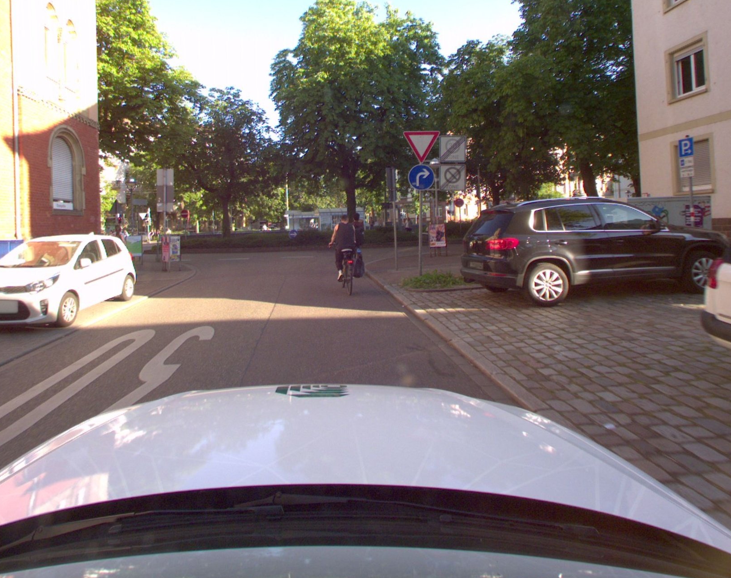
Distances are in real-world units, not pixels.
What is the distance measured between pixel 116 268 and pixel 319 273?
6108mm

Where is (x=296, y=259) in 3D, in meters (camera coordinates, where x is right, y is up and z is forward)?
(-2.96, 1.19, 17.76)

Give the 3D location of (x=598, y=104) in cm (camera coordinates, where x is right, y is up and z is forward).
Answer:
(940, 754, 1848)

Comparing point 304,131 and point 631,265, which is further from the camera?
point 304,131

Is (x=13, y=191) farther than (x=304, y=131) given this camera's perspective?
No

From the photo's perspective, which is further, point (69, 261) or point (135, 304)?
point (135, 304)

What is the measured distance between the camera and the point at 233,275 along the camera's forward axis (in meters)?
13.2

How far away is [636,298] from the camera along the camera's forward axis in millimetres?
7674

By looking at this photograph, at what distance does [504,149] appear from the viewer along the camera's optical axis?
19.0m

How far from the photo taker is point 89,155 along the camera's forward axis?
13471 mm

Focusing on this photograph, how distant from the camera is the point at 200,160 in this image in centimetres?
2892

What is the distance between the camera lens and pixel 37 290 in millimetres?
6251

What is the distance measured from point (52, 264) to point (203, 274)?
727cm

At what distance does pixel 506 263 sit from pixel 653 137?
1280cm

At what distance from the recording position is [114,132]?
18191 mm

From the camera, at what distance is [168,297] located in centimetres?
952

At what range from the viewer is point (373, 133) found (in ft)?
74.3

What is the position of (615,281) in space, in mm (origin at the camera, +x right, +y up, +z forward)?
(3894, 194, 7674)

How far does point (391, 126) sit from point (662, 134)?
14.3 meters

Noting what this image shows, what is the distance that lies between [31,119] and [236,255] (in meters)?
11.8

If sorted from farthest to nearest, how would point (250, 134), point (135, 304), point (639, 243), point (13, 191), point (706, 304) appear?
point (250, 134)
point (13, 191)
point (135, 304)
point (639, 243)
point (706, 304)

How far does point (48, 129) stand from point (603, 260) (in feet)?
46.2

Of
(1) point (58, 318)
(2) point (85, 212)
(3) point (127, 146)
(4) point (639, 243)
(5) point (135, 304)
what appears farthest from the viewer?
(3) point (127, 146)
